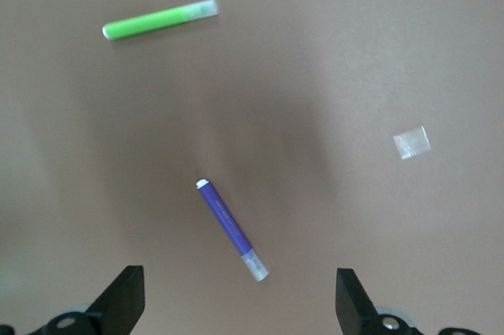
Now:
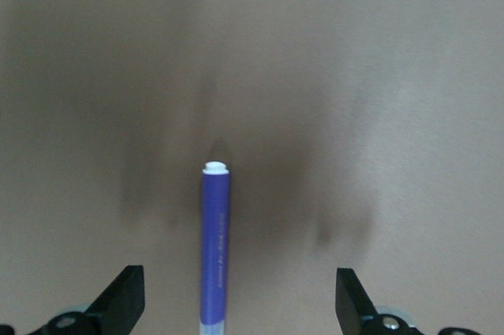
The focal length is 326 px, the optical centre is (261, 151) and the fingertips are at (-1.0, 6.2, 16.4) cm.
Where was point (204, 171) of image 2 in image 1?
[197, 187]
